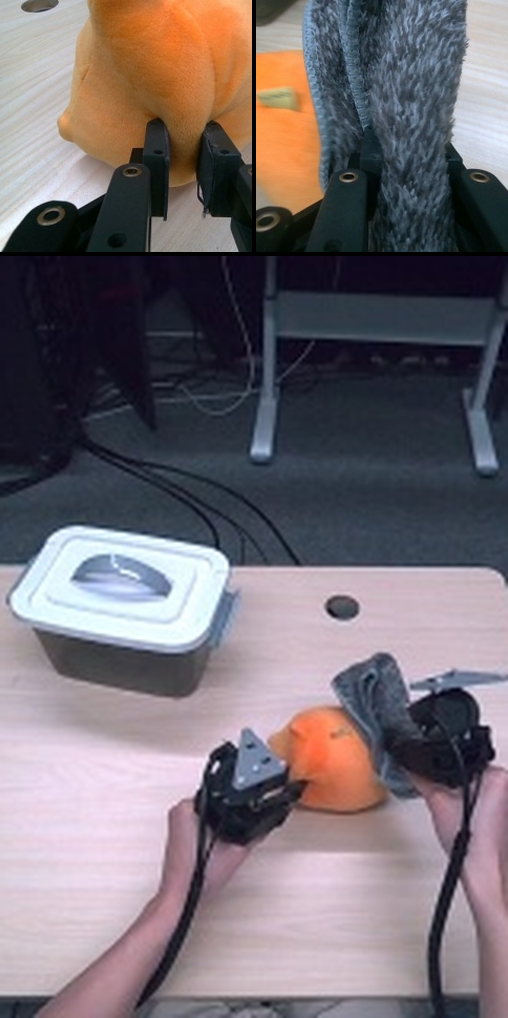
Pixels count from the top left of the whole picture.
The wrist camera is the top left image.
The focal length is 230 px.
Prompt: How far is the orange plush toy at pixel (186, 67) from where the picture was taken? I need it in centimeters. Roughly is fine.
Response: 8

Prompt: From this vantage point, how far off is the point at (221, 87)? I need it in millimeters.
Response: 81

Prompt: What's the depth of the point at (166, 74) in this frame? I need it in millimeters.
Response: 80

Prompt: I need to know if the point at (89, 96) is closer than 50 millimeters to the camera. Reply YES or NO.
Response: NO

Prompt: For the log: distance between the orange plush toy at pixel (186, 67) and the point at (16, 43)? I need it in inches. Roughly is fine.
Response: 10

